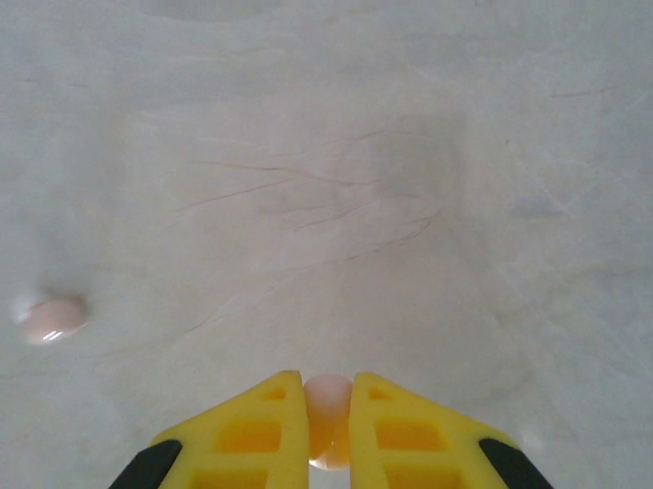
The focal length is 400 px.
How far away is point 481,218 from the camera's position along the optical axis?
0.390 ft

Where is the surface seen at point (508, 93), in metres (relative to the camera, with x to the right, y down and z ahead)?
(0.052, -0.042, 0.110)

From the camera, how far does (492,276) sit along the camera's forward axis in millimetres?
122

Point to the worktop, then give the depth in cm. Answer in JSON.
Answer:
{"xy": [408, 153], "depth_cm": 11.9}

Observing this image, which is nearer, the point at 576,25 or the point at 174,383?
the point at 576,25

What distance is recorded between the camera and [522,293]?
121 millimetres

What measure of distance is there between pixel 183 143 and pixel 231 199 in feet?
0.081

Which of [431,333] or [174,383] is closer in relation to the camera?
[431,333]

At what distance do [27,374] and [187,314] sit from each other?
8.7cm

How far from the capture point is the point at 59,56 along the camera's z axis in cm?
13.6

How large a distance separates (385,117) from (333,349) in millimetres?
78

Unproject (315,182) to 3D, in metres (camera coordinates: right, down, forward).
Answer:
(-0.002, -0.020, 0.127)

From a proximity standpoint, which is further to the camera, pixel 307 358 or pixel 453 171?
pixel 307 358

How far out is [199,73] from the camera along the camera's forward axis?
12.7cm

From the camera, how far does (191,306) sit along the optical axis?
0.482ft

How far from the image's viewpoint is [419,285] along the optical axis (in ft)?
0.418

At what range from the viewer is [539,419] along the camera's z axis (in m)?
0.129

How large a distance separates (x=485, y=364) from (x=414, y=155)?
2.77 inches
